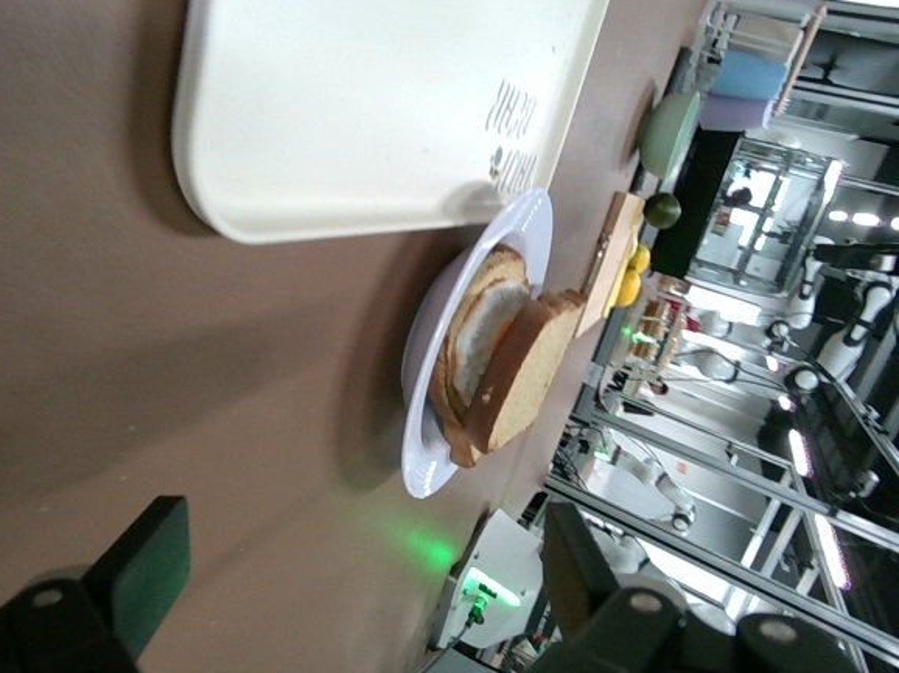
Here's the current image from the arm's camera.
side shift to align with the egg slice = 69 mm to the right
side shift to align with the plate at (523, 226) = 87 mm to the right
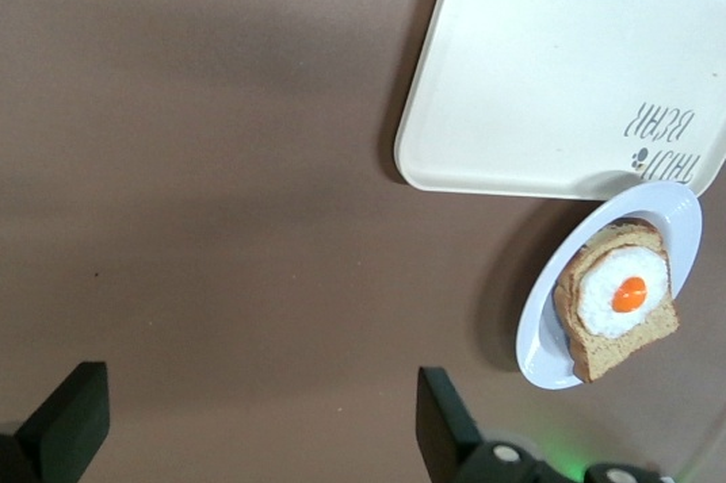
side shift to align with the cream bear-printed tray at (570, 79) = 210 mm to the right
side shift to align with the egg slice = 297 mm to the right
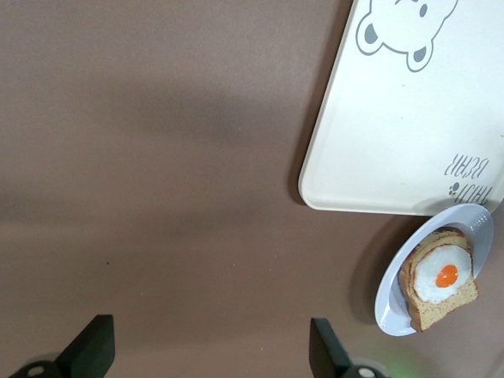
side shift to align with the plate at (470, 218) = 329 mm to the right
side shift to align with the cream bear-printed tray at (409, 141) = 210 mm to the right
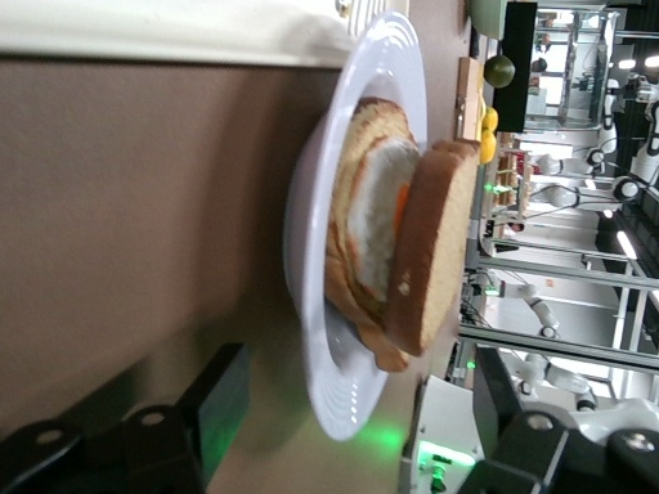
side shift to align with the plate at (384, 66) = 6 mm to the right
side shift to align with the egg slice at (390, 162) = 9 mm to the right
